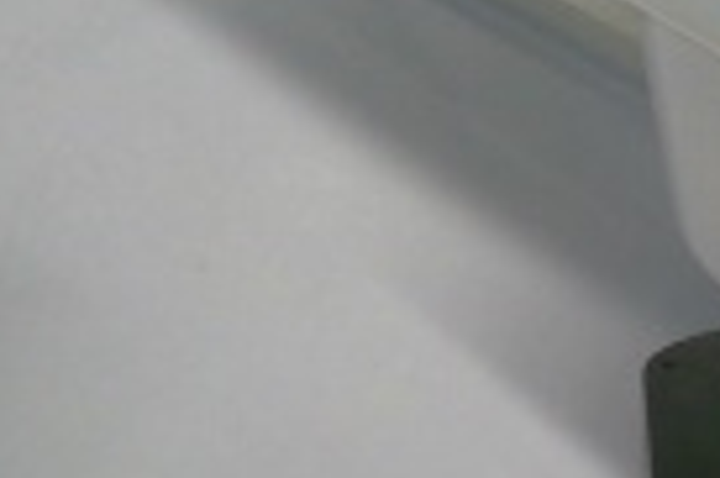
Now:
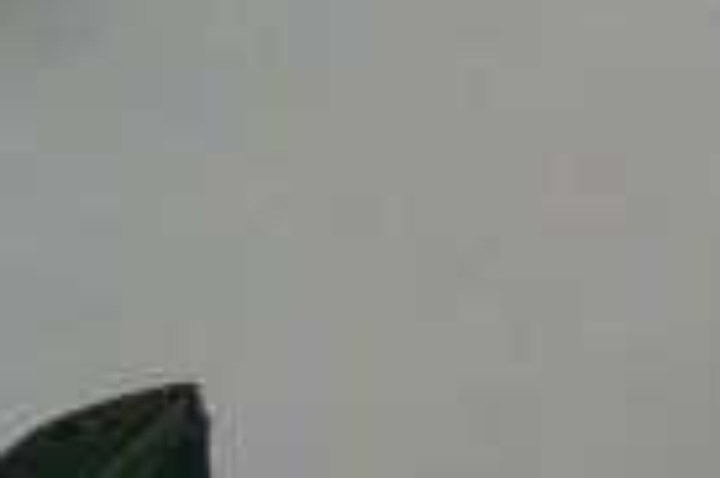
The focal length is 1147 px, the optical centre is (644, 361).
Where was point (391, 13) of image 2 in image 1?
out of view
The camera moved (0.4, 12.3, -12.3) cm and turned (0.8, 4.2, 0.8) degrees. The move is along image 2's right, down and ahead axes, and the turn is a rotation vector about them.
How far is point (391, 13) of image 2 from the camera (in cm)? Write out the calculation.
Same point in image 1: out of view, so can't triangulate
Estimated depth ~ 29.2 cm
